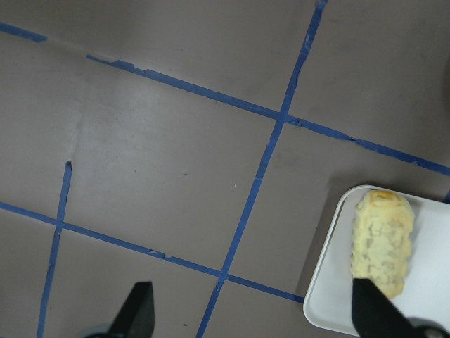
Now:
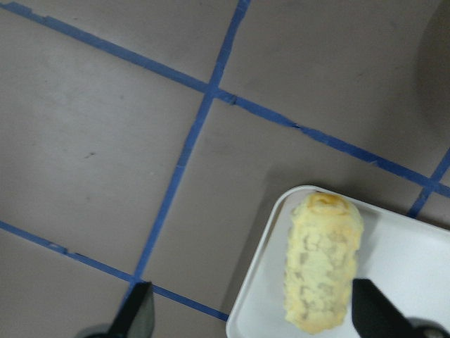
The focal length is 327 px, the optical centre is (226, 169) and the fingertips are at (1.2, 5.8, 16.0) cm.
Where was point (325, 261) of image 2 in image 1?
[387, 243]
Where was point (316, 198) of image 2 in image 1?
[374, 194]
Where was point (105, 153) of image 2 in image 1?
[196, 172]
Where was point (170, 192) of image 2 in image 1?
[250, 200]
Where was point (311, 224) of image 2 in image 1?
[374, 215]
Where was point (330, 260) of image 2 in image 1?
[391, 242]
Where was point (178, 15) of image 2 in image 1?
[254, 61]
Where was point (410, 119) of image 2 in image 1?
[441, 127]
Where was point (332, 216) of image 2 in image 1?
[390, 207]
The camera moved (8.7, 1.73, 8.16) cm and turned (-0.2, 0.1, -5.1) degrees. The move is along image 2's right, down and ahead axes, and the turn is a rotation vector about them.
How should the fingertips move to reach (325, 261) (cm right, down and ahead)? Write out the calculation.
Same point in image 1: (387, 243)
Lens distortion: small
Without the rotation = (387, 243) rotated by (0.2, -0.1, 5.1) degrees = (379, 256)
Parallax in x = 379 - 325 = 54 px
Pixels from centre = 379 - 226 = 153 px
Depth = (focal length * move right - pixels from centre * move ahead) / parallax = (327 * 8.7 - 153 * 8.16) / 54 = (2844.9 - 1248.48) / 54 = 1596.42 / 54 = 29.6 cm
Right of the camera = (x - centre x) * depth / focal length = (325 - 226) * 29.6 / 327 = 9.0 cm
Down from the camera = (y - centre y) * depth / focal length = (261 - 169) * 29.6 / 327 = 8.3 cm
From the fingertips = (right, down, depth) - fingertips = (9.0, 8.3, 29.6) - (1.2, 5.8, 16.0) = (7.8, 2.5, 13.6) cm
Would closing now pinch that exact spot? no
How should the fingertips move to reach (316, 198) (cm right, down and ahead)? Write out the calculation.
Same point in image 1: (374, 194)
Lens distortion: small
Without the rotation = (374, 194) rotated by (0.2, -0.1, 5.1) degrees = (371, 206)
Parallax in x = 371 - 316 = 55 px
Pixels from centre = 371 - 226 = 145 px
Depth = (focal length * move right - pixels from centre * move ahead) / parallax = (327 * 8.7 - 145 * 8.16) / 55 = (2844.9 - 1183.2) / 55 = 1661.7 / 55 = 30.2 cm
Right of the camera = (x - centre x) * depth / focal length = (316 - 226) * 30.2 / 327 = 8.3 cm
Down from the camera = (y - centre y) * depth / focal length = (198 - 169) * 30.2 / 327 = 2.7 cm
From the fingertips = (right, down, depth) - fingertips = (8.3, 2.7, 30.2) - (1.2, 5.8, 16.0) = (7.1, -3.1, 14.2) cm
Would closing now pinch that exact spot? no
